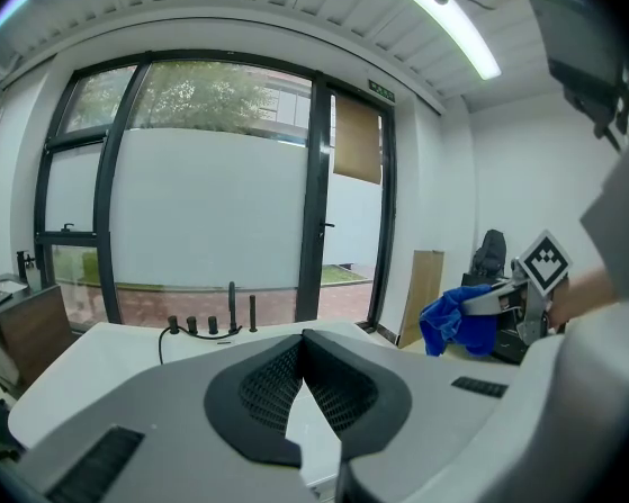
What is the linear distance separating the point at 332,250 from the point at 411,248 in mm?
757

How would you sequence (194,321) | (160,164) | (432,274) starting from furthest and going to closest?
(432,274) > (160,164) > (194,321)

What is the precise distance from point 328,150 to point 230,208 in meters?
0.93

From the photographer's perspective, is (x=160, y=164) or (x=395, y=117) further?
(x=395, y=117)

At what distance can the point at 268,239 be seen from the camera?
4.105 feet

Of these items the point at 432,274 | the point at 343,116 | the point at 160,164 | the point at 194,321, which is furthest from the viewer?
the point at 432,274

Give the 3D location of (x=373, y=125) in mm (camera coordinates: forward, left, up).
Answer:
(1493, -627, 1301)

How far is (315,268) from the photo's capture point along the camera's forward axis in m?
1.42

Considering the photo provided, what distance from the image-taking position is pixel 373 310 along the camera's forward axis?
177.1 centimetres

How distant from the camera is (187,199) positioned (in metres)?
0.96

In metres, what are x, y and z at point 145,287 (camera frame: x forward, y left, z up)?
(0.890, 1.236, -0.267)

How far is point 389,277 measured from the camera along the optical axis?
67.14 inches

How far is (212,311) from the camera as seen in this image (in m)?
1.14

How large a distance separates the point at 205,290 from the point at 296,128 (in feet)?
4.85

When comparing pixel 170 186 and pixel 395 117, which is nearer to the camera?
pixel 170 186

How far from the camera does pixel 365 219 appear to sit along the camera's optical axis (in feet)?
5.22

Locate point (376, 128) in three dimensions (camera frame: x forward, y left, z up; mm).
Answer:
(1514, -666, 1277)

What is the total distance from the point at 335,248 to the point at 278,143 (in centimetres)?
99.1

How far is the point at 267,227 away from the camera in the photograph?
123.7cm

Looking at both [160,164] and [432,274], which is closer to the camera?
[160,164]

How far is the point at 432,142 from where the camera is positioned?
4.869 ft

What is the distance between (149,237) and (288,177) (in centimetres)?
113.4

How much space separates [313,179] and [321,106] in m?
0.71
